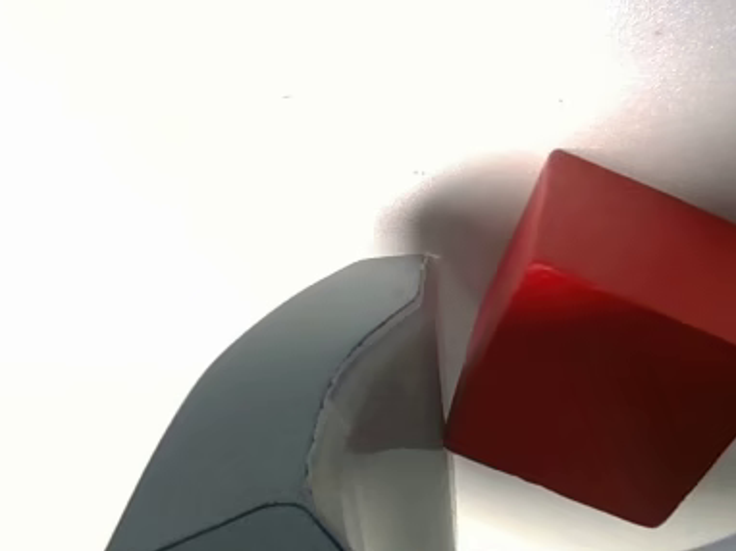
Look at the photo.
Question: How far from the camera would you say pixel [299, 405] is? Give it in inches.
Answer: Pixel [299, 405] sits about 3.4 in away.

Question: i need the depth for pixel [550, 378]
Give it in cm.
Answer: Close to 10.7 cm.

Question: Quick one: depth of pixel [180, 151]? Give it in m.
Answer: That's 0.155 m.

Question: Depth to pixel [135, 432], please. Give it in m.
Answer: Maybe 0.208 m.

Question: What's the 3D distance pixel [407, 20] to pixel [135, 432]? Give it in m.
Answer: Looks like 0.136 m.

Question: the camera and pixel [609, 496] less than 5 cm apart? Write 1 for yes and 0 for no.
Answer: 0

